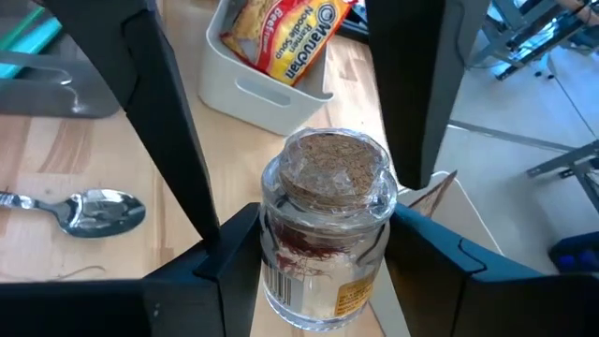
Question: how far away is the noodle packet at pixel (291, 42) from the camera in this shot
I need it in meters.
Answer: ~0.357 metres

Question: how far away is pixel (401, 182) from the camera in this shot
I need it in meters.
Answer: ~0.097 metres

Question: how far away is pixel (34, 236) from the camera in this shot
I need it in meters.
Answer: ~0.216 metres

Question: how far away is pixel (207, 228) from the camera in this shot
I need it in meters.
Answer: ~0.076 metres

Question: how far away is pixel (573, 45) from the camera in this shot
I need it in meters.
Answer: ~3.589 metres

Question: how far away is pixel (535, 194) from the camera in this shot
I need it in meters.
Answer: ~2.421 metres

